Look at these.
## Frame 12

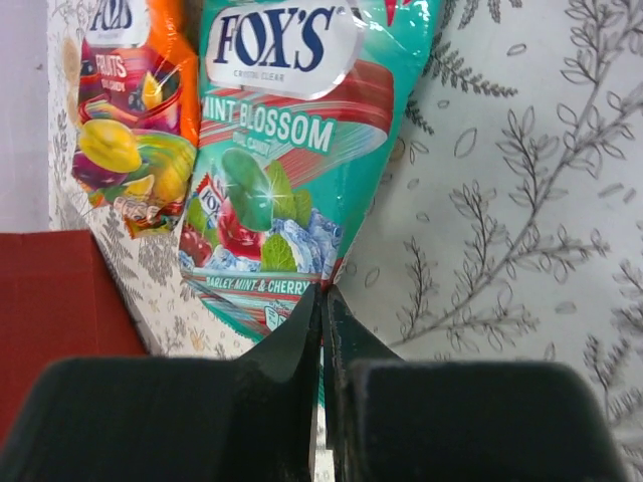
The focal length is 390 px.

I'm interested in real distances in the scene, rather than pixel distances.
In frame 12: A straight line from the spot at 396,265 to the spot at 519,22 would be 4 inches long.
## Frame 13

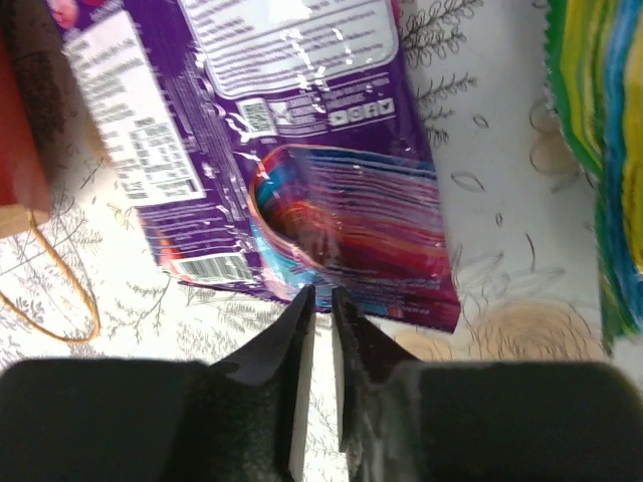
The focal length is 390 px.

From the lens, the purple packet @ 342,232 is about 5 inches away.
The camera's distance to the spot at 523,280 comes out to 5 inches.
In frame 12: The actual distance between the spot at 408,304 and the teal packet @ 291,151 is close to 3 inches.
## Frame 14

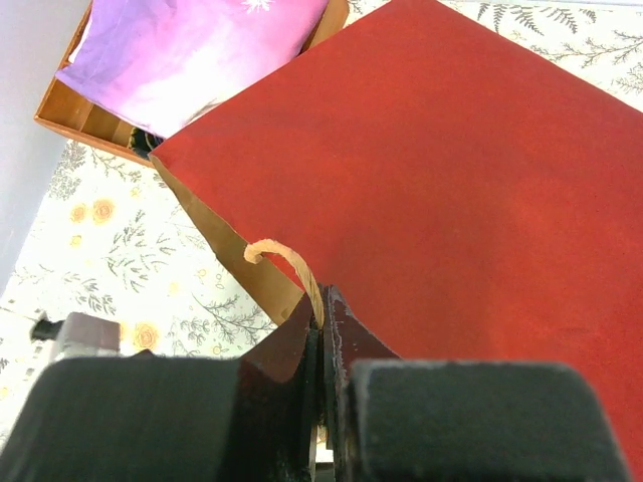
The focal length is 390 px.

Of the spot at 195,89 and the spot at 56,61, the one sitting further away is the spot at 56,61.
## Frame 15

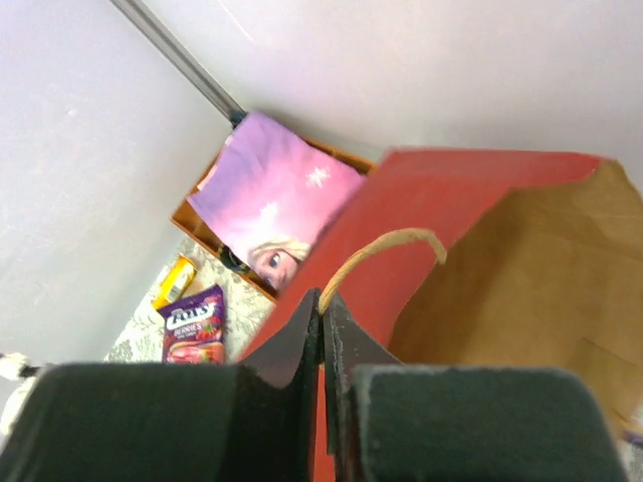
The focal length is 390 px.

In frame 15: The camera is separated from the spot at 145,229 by 31 inches.
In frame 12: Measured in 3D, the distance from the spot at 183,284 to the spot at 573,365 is 10 inches.
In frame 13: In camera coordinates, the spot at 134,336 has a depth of 10 inches.
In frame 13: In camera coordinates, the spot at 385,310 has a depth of 5 inches.
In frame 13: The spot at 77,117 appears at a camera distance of 8 inches.
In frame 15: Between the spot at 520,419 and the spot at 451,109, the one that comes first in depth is the spot at 520,419.
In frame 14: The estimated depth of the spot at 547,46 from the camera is 16 inches.
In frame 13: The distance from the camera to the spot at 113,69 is 5 inches.
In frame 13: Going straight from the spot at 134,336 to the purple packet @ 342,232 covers 7 inches.
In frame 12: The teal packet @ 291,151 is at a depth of 6 inches.
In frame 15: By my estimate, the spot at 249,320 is 25 inches from the camera.
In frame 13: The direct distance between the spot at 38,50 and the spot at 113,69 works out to 4 inches.
